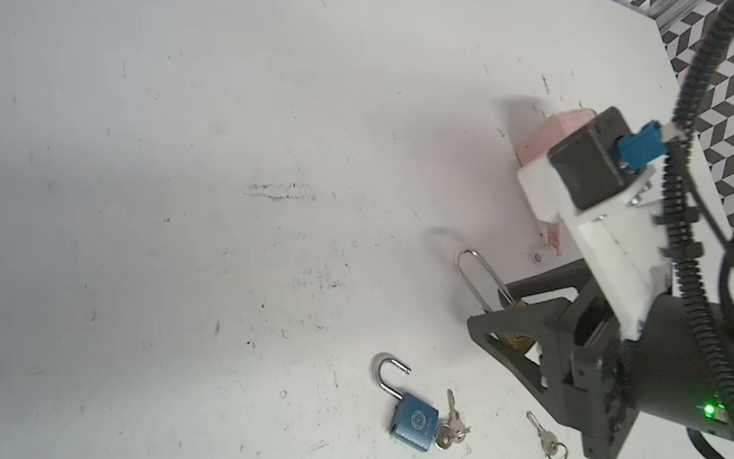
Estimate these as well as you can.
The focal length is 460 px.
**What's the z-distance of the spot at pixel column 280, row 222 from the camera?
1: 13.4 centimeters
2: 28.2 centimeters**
2

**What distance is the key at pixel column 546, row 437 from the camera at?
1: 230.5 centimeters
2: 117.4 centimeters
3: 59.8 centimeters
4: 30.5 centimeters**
4

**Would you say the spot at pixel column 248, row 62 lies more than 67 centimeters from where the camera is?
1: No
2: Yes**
1

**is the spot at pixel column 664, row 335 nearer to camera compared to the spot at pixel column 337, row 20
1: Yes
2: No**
1

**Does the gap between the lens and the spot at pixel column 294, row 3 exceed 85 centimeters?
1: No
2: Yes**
1

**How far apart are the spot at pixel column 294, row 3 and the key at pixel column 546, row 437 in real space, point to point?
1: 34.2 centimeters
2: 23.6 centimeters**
1

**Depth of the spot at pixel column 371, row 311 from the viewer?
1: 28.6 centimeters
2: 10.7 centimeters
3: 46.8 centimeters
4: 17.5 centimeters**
1

